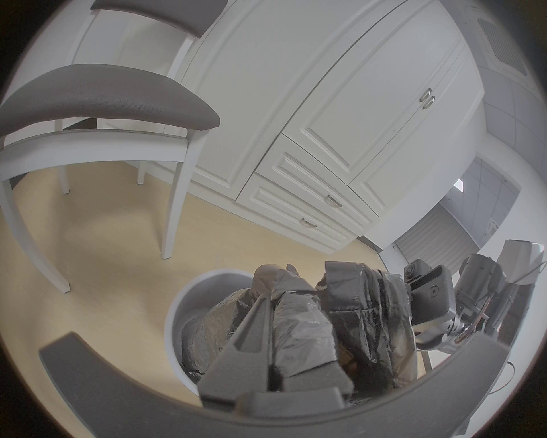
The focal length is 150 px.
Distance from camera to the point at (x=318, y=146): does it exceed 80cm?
No
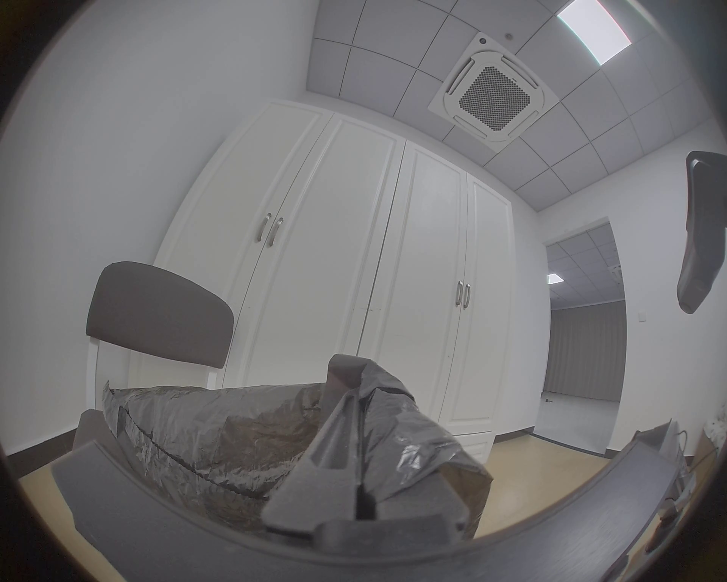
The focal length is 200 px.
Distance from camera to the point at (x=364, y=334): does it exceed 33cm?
Yes
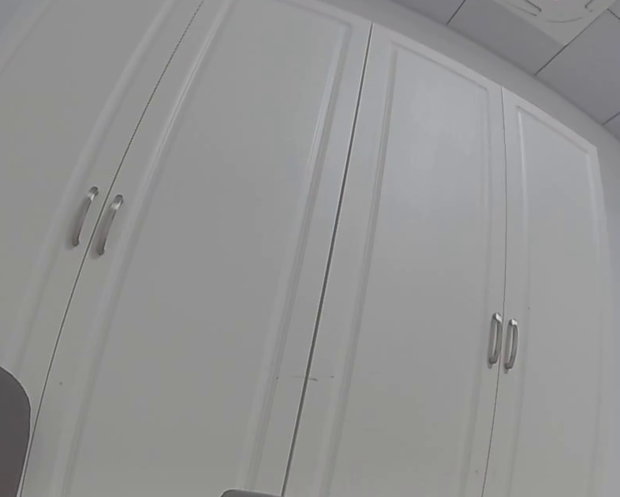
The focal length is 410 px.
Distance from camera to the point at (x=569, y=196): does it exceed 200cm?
No
